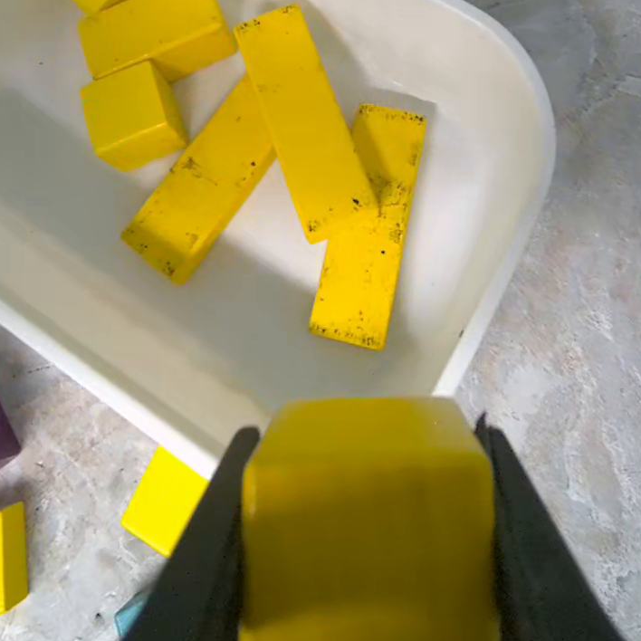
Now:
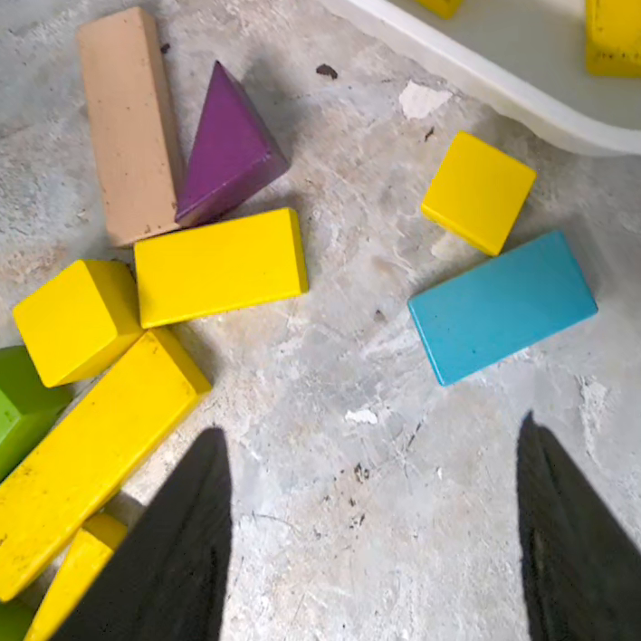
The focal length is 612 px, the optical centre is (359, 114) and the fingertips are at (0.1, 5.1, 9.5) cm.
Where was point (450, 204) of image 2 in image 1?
[146, 520]
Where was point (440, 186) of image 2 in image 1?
[138, 499]
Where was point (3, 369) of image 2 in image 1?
out of view
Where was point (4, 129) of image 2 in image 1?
out of view
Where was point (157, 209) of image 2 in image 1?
out of view
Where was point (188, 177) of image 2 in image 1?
out of view
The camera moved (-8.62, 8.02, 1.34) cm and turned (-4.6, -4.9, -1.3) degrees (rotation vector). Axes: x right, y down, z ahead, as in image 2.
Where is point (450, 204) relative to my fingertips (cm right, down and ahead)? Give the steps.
Match in image 1: (146, 520)
Lens distortion: small
With the camera's turn undone = (146, 520) rotated by (4.6, 4.9, 1.3) degrees = (204, 440)
Shift in x = 204 - 450 = -246 px
Pixels from centre = 204 - 359 = -155 px
Depth = (focal length * move right - pixels from centre * move ahead) / shift = (612 * (-8.62) - (-155) * 1.34) / (-246) = (-5275.44 - (-207.7)) / (-246) = -5067.74 / (-246) = 20.6 cm
Right of the camera ~ 3.1 cm
Down from the camera ~ 2.8 cm
Offset = (right, down, depth) - fingertips = (3.1, 2.8, 20.6) - (0.1, 5.1, 9.5) = (3.0, -2.3, 11.1) cm
If I closed now, would that point be between the fingertips? no
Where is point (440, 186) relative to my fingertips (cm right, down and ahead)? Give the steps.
Match in image 1: (138, 499)
Lens distortion: small
With the camera's turn undone = (138, 499) rotated by (4.6, 4.9, 1.3) degrees = (196, 421)
Shift in x = 196 - 440 = -244 px
Pixels from centre = 196 - 359 = -163 px
Depth = (focal length * move right - pixels from centre * move ahead) / shift = (612 * (-8.62) - (-163) * 1.34) / (-244) = (-5275.44 - (-218.42)) / (-244) = -5057.02 / (-244) = 20.7 cm
Right of the camera ~ 2.8 cm
Down from the camera ~ 2.2 cm
Offset = (right, down, depth) - fingertips = (2.8, 2.2, 20.7) - (0.1, 5.1, 9.5) = (2.7, -2.9, 11.2) cm
If I closed now, would that point be between the fingertips? no
